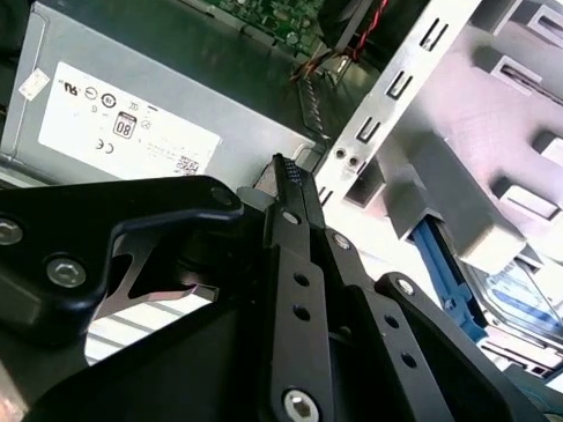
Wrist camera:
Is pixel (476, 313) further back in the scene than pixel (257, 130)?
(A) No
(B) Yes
(B) Yes
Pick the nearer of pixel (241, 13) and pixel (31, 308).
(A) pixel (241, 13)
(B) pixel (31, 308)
(B) pixel (31, 308)
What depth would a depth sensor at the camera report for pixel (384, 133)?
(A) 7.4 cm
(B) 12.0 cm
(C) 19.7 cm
(C) 19.7 cm
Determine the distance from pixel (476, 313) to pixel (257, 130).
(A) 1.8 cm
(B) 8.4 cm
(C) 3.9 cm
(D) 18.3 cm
(D) 18.3 cm
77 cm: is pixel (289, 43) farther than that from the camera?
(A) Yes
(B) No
(B) No
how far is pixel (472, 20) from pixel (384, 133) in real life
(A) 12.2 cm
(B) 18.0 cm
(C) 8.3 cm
(B) 18.0 cm
